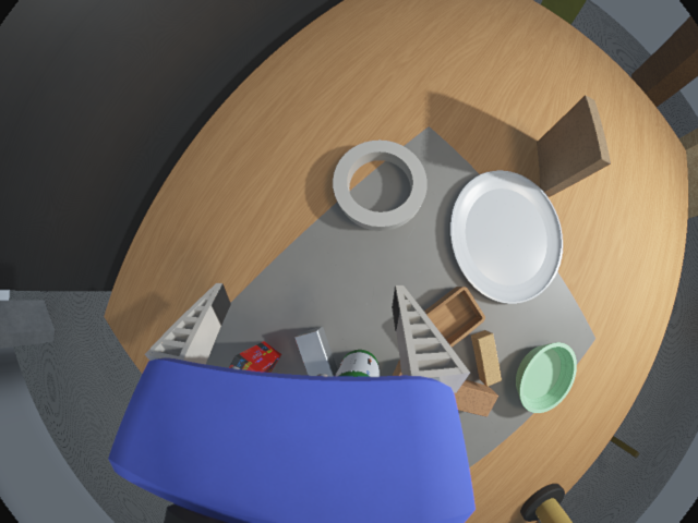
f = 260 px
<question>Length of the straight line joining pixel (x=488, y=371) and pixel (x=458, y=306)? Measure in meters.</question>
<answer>0.09 metres</answer>
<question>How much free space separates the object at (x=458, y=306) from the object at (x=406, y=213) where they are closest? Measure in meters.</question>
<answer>0.10 metres</answer>
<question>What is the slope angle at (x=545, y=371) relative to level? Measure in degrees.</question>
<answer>0 deg</answer>
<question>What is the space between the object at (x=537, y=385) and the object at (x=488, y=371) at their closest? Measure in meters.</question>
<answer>0.03 metres</answer>
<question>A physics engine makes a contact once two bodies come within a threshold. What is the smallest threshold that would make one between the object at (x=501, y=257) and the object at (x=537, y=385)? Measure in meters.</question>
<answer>0.06 metres</answer>
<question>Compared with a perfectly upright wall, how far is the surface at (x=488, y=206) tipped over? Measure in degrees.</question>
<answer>90 deg</answer>
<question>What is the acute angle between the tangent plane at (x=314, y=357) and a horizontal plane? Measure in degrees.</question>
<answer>0 deg</answer>
